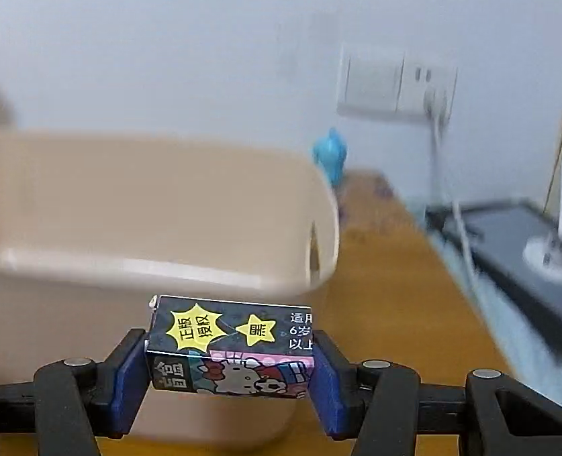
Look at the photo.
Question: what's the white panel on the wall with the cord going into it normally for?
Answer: supplying electrical power

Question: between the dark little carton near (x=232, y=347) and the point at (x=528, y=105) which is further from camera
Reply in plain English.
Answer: Farther: the point at (x=528, y=105)

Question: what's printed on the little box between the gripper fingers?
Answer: It has yellow starbursts with Chinese text and cartoon characters on a pink area.

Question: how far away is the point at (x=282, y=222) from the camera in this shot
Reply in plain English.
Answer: Looks like 38.7 cm.

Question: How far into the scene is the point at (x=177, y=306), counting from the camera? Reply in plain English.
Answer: Roughly 14.0 cm.

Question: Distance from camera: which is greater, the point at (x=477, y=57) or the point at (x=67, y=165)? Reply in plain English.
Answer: Farther: the point at (x=477, y=57)

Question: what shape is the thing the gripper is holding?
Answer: a small rectangular box

